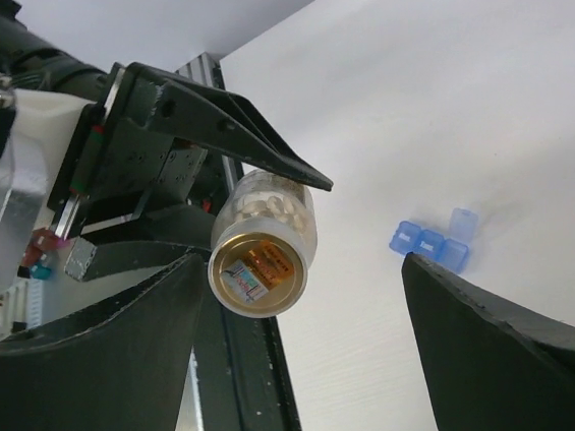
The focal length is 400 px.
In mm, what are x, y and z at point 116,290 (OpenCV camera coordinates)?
(-298, 130, 708)

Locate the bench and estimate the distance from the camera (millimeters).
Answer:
(465,91), 524 millimeters

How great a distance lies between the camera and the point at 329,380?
1.591 ft

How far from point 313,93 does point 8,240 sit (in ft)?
1.911

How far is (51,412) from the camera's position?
0.210 ft

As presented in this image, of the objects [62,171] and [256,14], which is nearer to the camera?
[62,171]

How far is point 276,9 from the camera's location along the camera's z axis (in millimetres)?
768

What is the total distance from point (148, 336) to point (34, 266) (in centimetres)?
85.7

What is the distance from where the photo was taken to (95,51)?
0.772 metres

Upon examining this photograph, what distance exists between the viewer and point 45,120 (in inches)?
5.89

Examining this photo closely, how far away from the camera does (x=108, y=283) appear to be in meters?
0.725

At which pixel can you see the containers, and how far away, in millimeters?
(430, 240), 460 millimeters

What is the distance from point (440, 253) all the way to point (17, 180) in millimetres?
424

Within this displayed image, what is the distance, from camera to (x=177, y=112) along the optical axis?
0.168m

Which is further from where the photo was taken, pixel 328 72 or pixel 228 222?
pixel 328 72

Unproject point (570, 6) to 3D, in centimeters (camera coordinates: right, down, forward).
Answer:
(36.6, -27.1, 49.4)

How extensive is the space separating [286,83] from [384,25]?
0.605ft

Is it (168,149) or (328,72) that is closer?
(168,149)

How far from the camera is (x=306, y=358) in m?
0.508
